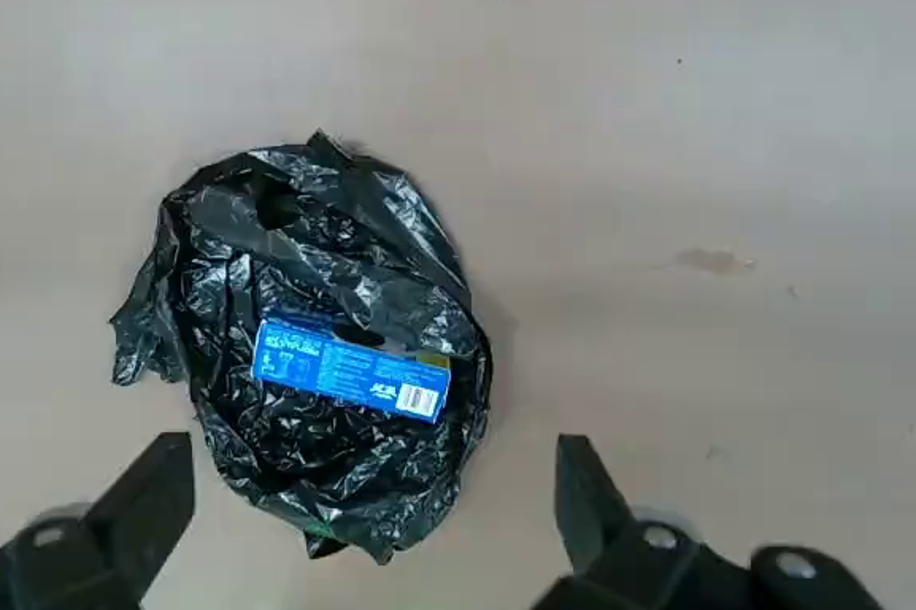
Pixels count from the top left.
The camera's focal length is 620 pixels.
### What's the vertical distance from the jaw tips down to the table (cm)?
44.1 cm

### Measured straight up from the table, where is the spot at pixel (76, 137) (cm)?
0.0 cm

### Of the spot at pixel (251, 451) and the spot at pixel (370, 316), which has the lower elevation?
the spot at pixel (251, 451)

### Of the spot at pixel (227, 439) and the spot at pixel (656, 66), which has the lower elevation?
the spot at pixel (656, 66)

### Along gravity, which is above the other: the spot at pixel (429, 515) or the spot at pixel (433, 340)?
the spot at pixel (433, 340)

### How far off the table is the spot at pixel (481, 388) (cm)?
5.5 cm

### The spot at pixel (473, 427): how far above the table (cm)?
4.9 cm

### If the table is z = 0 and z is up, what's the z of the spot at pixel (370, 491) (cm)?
6.6 cm

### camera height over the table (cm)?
58.3 cm

